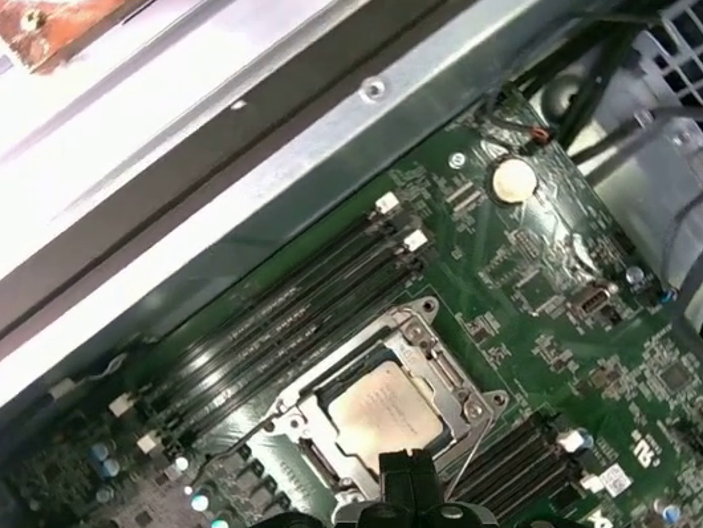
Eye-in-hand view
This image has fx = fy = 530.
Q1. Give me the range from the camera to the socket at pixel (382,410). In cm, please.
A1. 24 centimetres

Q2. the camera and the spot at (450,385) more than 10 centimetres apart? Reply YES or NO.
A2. YES

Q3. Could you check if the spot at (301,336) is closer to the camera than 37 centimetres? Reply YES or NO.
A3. YES

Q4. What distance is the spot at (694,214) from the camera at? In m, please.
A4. 0.26 metres

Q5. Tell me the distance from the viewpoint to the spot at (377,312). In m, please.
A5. 0.25 metres

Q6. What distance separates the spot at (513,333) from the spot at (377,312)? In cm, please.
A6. 7 centimetres

